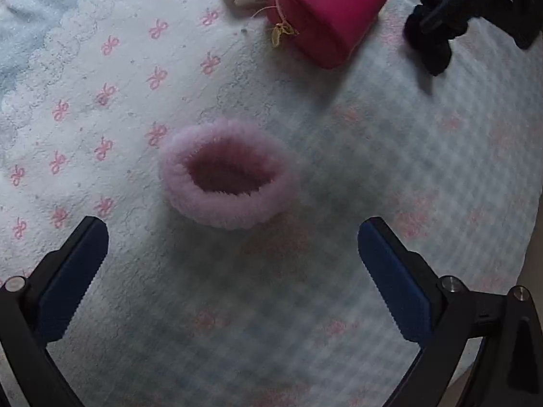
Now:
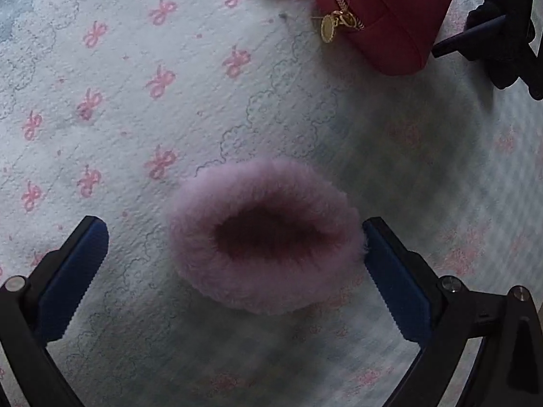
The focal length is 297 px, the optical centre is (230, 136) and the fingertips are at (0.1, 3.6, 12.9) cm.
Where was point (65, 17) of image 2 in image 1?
[87, 32]
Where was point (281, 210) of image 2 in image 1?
[239, 159]
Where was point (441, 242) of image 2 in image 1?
[386, 204]
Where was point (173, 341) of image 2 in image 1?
[162, 277]
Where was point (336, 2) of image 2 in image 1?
[279, 17]
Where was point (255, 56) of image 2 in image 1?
[223, 59]
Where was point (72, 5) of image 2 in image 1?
[92, 23]
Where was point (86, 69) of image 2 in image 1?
[103, 70]
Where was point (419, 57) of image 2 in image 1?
[343, 51]
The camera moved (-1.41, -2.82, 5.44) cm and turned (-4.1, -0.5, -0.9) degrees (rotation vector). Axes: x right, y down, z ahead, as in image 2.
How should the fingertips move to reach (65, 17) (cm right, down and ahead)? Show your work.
In image 1: (87, 32)
Lens distortion: too large to triangulate
Estimated depth ≈ 13.5 cm
Right of the camera ≈ -9.1 cm
Down from the camera ≈ -6.5 cm
From the fingertips = (right, down, depth) - fingertips = (-9.1, -6.5, 13.5) - (0.1, 3.6, 12.9) = (-9.2, -10.1, 0.6) cm
Between the fingers? no
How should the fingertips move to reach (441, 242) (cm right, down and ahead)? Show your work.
In image 1: (386, 204)
Lens distortion: too large to triangulate
Estimated depth ≈ 14.1 cm
Right of the camera ≈ 13.1 cm
Down from the camera ≈ 6.6 cm
From the fingertips = (right, down, depth) - fingertips = (13.1, 6.6, 14.1) - (0.1, 3.6, 12.9) = (13.0, 3.0, 1.2) cm
Between the fingers? no
